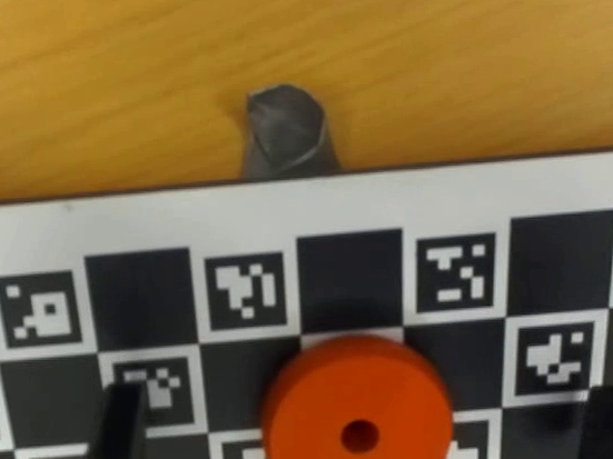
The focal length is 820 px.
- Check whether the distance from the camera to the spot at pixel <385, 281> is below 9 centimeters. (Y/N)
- N
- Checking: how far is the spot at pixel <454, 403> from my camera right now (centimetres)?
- Roughly 16.8 centimeters.
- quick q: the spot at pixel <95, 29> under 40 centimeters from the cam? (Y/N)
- Y
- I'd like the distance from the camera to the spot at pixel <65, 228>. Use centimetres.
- 14.8 centimeters from the camera.
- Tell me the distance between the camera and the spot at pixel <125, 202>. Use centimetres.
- Around 14.8 centimeters.
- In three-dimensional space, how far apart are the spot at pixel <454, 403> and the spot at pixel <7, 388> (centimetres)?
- Straight line: 9.0 centimeters.
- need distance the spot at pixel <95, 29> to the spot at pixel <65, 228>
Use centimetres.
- Close to 4.1 centimeters.
